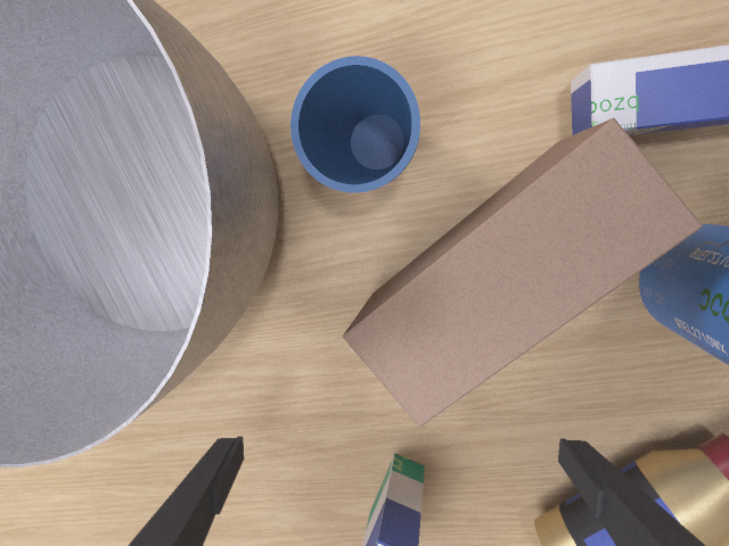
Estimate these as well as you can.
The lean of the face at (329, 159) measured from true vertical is 7 degrees.
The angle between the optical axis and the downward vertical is 14 degrees.
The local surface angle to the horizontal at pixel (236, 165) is 88 degrees.
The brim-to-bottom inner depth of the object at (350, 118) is 63 millimeters.
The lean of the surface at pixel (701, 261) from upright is 0 degrees.
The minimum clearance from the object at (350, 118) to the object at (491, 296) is 33 millimeters.
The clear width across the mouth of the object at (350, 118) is 44 millimeters.
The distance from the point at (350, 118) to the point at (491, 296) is 116 millimeters.
